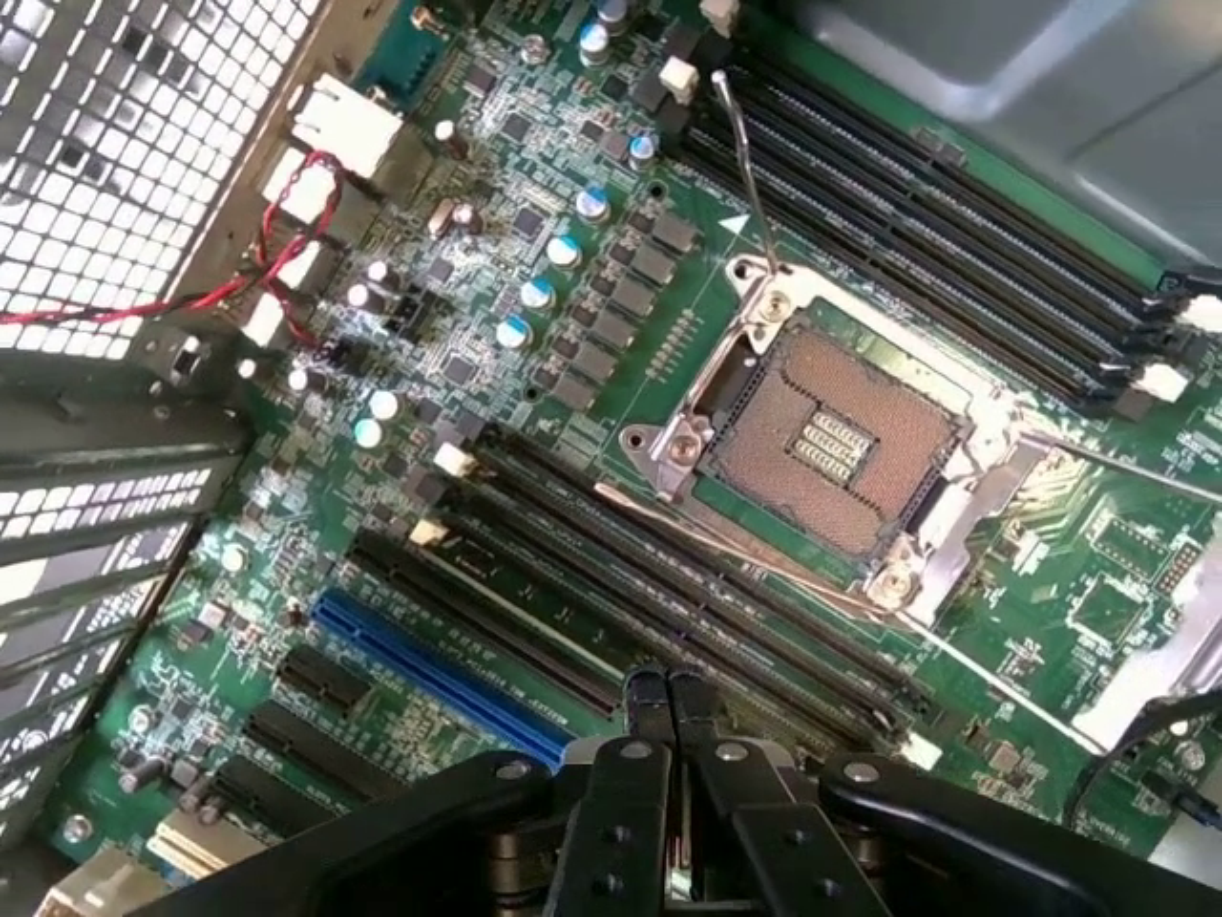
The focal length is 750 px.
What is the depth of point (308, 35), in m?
0.175
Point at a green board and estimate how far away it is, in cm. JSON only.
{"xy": [1079, 568], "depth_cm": 21.0}
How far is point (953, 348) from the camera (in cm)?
20.8
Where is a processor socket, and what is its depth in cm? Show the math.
Pixel: (829, 444)
Endpoints: (743, 390), (921, 498)
Apparent size = sqrt((921 - 743)^2 + (498 - 390)^2) = 208 px
Real size: about 5.8 cm
Depth = focal length * real size / apparent size = 750 * 5.8 / 208 = 20.9 cm
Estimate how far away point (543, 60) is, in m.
0.209
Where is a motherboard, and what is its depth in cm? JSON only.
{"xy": [575, 444], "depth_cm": 21.5}
